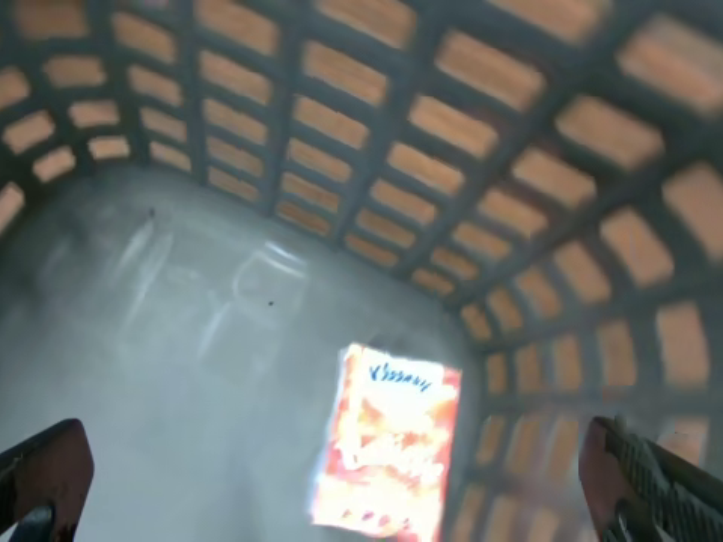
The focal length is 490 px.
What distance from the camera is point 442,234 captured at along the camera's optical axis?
0.637 feet

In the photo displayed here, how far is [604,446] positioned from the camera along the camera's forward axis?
0.293ft

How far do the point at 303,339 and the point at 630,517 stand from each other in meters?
0.166

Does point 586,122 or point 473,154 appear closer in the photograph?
point 586,122

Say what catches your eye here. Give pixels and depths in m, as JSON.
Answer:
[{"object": "orange packet", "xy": [392, 444], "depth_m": 0.200}]

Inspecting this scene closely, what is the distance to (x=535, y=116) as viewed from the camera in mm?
132

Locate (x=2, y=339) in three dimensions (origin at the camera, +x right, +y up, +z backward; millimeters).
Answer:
(-159, -30, -207)

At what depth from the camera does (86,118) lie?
7.97 inches

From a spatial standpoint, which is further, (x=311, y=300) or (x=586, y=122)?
(x=311, y=300)

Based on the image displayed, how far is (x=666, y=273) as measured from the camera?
0.468ft

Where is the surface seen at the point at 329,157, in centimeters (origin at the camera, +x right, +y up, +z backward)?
(-1.2, 4.3, -18.3)

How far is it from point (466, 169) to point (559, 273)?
0.050m

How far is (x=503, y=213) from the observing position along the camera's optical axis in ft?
0.551

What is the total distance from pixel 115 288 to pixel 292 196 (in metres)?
0.095

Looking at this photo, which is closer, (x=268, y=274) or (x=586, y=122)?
(x=586, y=122)

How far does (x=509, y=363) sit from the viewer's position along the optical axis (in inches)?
8.43

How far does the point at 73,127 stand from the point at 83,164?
2.6 centimetres

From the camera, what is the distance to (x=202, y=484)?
0.208 metres
